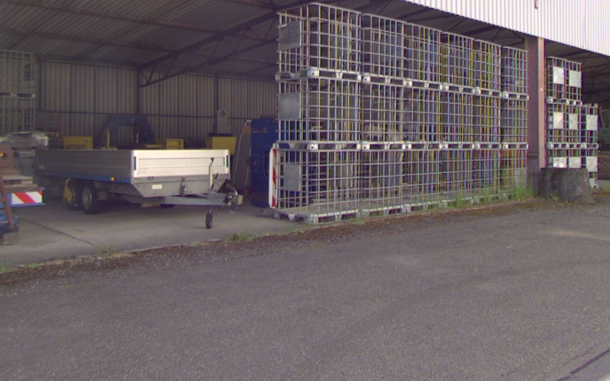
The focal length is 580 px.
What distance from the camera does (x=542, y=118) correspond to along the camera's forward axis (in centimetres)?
1452

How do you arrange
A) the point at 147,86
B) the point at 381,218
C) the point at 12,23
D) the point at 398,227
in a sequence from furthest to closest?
the point at 147,86 → the point at 12,23 → the point at 381,218 → the point at 398,227

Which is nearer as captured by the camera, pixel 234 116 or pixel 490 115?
pixel 490 115

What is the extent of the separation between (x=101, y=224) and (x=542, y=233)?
6.73m

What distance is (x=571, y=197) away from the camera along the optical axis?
13.8 meters

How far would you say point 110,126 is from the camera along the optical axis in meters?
21.0

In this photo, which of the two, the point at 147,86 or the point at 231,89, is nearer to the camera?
the point at 147,86

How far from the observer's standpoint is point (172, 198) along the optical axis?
9.07 meters

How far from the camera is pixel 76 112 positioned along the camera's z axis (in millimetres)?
20593

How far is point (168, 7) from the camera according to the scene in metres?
15.5

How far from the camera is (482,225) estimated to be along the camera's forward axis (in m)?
9.79

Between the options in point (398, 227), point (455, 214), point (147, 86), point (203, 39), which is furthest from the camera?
point (147, 86)

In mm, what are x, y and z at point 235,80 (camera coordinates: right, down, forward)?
(-3141, -4745, 25448)

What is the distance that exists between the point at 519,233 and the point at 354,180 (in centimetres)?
376

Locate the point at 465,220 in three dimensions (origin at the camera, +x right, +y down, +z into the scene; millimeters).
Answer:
(2789, 486, 10349)

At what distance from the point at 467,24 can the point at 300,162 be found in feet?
42.9

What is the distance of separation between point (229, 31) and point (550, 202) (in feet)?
34.0

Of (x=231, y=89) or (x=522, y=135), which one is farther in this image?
(x=231, y=89)

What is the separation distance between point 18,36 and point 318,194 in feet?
40.3

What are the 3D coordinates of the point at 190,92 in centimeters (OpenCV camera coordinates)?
(-487, -401, 2389)

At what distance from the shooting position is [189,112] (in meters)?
24.0

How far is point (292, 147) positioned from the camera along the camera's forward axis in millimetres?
9539

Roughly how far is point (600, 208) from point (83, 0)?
13.0 m
